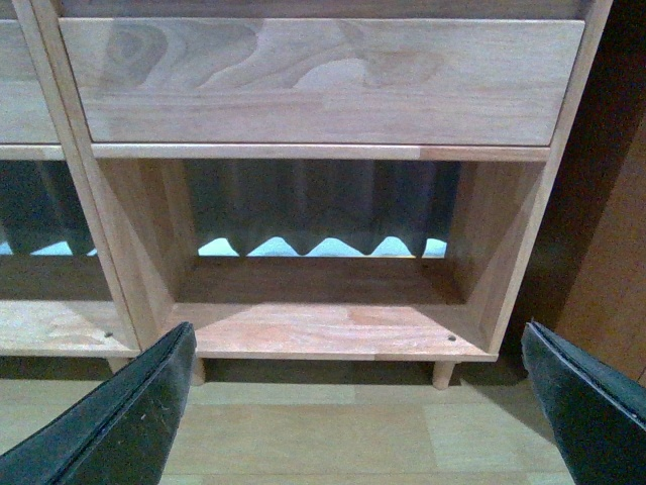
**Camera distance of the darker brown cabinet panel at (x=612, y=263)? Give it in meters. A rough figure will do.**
0.55

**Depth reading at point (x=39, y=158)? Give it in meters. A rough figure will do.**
0.49

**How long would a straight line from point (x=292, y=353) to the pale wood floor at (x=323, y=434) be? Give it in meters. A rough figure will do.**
0.16

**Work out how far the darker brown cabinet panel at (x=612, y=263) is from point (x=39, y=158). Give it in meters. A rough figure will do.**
0.76

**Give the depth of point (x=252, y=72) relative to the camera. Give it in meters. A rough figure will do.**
0.43

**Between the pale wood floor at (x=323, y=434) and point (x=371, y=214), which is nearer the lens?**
pale wood floor at (x=323, y=434)

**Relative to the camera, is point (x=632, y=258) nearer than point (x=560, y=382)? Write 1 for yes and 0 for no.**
0

